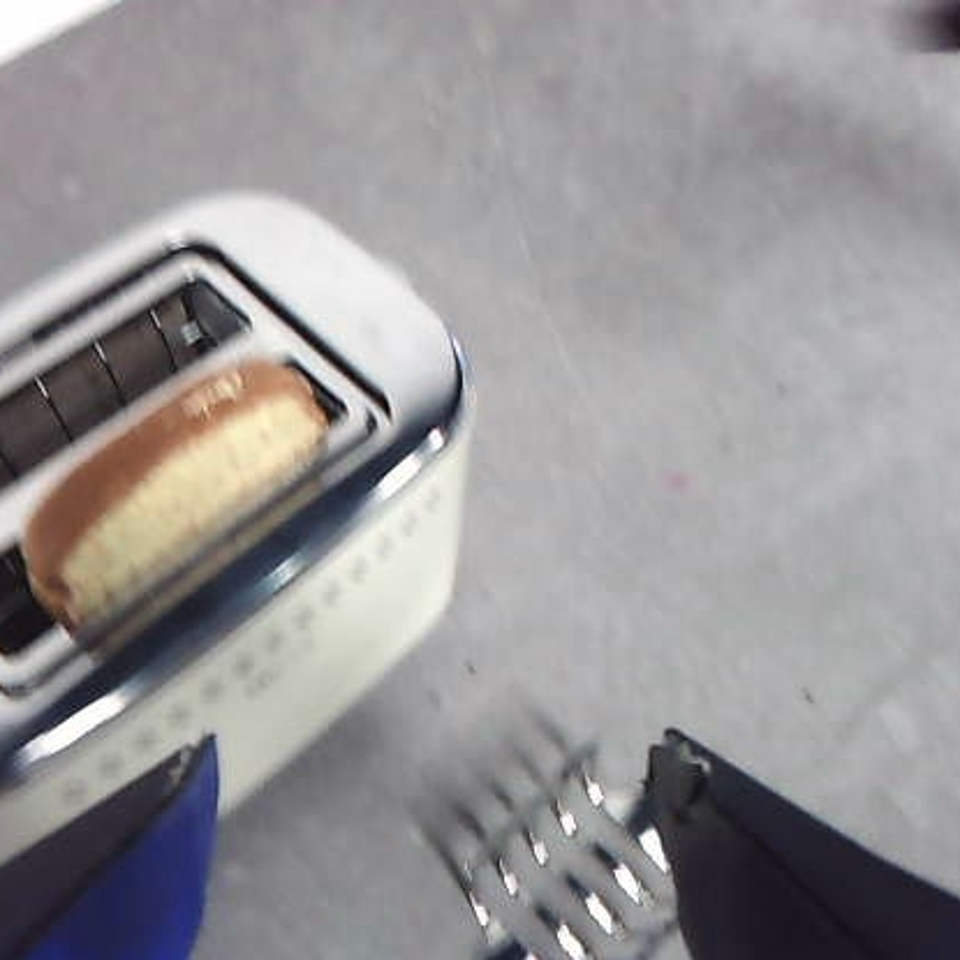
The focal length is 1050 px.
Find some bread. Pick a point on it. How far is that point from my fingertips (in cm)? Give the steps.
Where the fingertips would meet: pixel (438, 768), depth ≈ 13.3 cm
Bread: pixel (239, 433), depth ≈ 34.1 cm
Forward = object depth − fingertip depth = 34.1 − 13.3 = 20.8 cm
Right of the fingertips ≈ -6.5 cm
Down from the fingertips ≈ -6.7 cm
Total distance = √(forward² + right² + down²) = √(20.8² + (-6.5)² + (-6.7)²) = 22.8 cm
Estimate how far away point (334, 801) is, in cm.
48.8
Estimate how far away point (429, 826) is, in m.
0.484
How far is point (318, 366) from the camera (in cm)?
37.9
